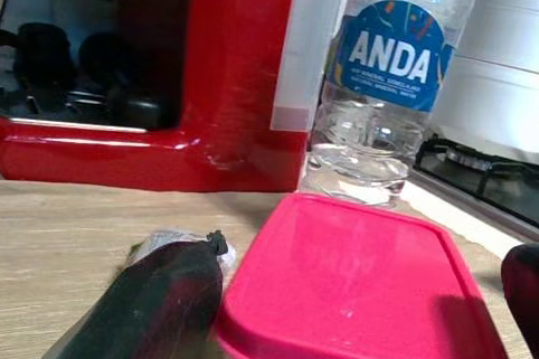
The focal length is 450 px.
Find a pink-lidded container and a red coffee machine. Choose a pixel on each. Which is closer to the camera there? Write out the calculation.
Pink-lidded container: at (358, 336), depth: about 8.4 cm
Red coffee machine: at (204, 11), depth: about 26.0 cm
Depths: 8.4 < 26.0
Closer to the camera: pink-lidded container
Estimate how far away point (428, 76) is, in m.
0.21
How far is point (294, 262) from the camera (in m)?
0.11
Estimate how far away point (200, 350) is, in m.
0.09
